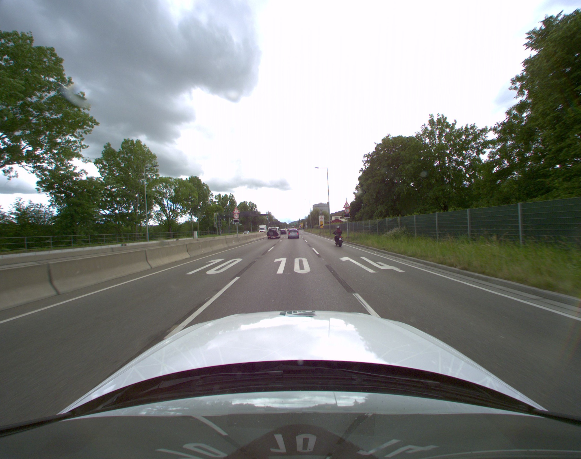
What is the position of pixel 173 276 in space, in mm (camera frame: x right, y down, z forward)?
(-4048, 1579, 7275)

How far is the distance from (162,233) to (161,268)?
178ft

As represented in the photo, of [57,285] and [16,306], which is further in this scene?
[57,285]

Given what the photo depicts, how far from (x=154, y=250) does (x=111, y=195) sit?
31.4 meters

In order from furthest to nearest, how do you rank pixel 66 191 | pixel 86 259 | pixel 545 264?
pixel 66 191, pixel 86 259, pixel 545 264

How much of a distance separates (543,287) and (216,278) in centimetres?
813

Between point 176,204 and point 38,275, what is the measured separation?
5197cm

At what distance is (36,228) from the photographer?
86.3ft

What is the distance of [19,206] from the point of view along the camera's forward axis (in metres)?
24.6

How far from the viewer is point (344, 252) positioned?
13.3 meters

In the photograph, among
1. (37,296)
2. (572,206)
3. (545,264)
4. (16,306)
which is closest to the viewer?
(16,306)

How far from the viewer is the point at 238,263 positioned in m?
9.74

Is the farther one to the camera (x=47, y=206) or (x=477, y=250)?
(x=47, y=206)

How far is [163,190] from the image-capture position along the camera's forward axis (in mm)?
48490

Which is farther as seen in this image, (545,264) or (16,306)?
(545,264)

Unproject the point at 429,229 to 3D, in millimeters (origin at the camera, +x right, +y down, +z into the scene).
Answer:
(8927, 71, 14355)

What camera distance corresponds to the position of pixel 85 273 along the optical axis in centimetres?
627

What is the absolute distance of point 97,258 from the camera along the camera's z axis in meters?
6.74

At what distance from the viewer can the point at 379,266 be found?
27.6ft

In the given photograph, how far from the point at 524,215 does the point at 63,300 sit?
1457 cm

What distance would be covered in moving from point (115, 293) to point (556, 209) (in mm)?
13462

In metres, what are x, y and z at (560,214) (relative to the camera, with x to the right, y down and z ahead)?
(8.78, -0.46, 7.17)

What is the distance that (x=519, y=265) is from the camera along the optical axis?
561cm
